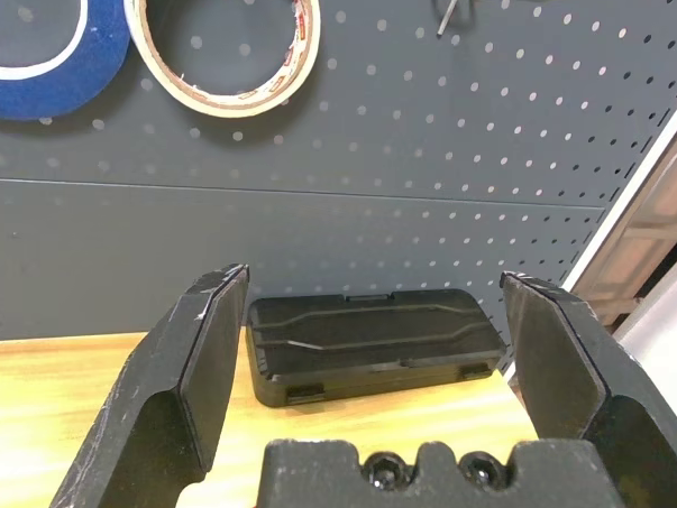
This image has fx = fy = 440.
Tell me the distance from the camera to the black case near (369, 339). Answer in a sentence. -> The black case near (369, 339) appears at a camera distance of 13.7 inches.
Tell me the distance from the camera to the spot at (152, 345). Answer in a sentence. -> The spot at (152, 345) appears at a camera distance of 3.4 inches.
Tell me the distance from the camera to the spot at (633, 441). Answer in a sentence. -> The spot at (633, 441) appears at a camera distance of 2.9 inches.
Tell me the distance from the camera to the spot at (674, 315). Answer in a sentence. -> The spot at (674, 315) appears at a camera distance of 22.6 inches.
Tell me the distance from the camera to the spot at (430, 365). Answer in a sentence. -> The spot at (430, 365) appears at a camera distance of 13.7 inches.
